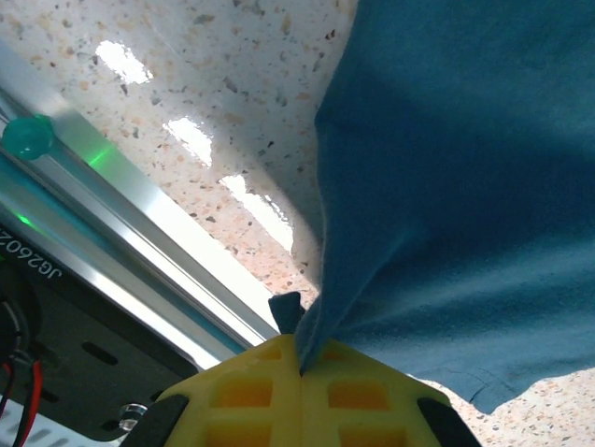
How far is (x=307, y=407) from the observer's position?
0.199 ft

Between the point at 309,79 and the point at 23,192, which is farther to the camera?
the point at 23,192

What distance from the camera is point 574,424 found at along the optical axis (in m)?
0.205

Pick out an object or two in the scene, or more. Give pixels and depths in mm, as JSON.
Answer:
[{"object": "rail", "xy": [120, 233], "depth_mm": 147}, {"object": "blue cloth", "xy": [446, 186], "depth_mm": 123}]

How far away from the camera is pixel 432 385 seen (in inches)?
7.16

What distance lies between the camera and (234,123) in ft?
0.367

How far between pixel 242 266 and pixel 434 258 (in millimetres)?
71

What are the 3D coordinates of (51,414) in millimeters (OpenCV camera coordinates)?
(-119, 93, 175)

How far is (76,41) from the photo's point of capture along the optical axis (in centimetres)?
9.9

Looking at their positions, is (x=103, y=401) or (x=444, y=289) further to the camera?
(x=103, y=401)

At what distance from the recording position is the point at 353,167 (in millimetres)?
115

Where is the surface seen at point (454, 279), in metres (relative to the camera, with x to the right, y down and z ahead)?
(0.057, 0.020, 0.132)

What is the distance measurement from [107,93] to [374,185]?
85 mm

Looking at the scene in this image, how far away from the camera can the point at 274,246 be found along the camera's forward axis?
0.136 metres

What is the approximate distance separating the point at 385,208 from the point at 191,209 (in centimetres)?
6.6

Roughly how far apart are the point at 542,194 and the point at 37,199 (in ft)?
0.594

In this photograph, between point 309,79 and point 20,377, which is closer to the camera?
point 309,79

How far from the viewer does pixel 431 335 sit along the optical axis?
0.147 metres
